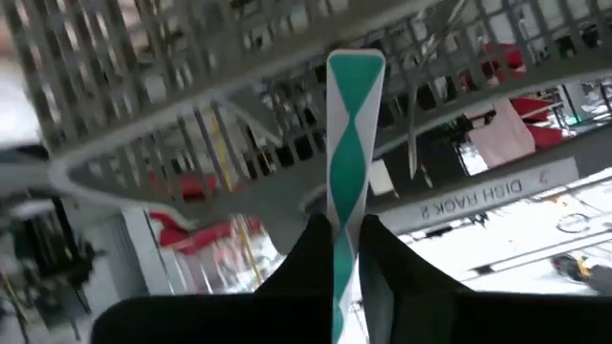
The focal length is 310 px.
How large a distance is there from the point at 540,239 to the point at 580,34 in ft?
12.112

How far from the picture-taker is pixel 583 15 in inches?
5.57

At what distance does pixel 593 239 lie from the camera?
2998 millimetres

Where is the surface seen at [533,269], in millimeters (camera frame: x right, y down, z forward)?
(2177, 926, 2943)

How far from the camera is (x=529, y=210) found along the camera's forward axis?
314.3cm

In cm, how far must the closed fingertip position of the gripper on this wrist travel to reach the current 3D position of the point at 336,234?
1.8

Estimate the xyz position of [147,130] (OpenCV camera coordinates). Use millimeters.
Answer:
(-47, -13, 90)

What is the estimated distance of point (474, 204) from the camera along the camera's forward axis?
158 mm

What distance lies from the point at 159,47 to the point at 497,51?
147 mm

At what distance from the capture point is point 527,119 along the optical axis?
337.4cm

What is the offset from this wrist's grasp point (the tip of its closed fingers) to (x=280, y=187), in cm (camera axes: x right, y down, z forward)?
(-2.5, -1.1, 6.3)

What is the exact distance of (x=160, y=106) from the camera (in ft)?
0.282

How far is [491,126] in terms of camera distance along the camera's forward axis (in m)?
3.507

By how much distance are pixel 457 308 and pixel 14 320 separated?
4.433 meters

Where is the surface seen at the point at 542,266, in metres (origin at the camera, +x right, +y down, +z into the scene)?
(2.317, 0.908, 3.004)

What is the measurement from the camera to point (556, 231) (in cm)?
303.5

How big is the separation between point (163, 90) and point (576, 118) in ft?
14.859

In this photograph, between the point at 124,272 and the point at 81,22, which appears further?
the point at 124,272

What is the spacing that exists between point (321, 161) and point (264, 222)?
1.87 inches

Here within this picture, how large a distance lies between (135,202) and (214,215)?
48 millimetres

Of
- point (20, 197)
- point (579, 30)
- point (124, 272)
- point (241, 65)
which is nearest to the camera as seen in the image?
point (241, 65)

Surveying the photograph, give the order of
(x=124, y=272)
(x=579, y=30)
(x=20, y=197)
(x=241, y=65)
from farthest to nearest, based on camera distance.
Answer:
(x=124, y=272), (x=20, y=197), (x=579, y=30), (x=241, y=65)

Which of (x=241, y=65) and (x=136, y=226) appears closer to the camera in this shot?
(x=241, y=65)

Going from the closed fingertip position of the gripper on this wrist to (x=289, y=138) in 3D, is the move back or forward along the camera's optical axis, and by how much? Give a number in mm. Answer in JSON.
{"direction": "forward", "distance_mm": 59}

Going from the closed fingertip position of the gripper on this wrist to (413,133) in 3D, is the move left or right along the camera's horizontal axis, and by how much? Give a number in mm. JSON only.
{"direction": "right", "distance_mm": 43}

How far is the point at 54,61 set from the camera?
92mm

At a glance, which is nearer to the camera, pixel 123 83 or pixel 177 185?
pixel 123 83
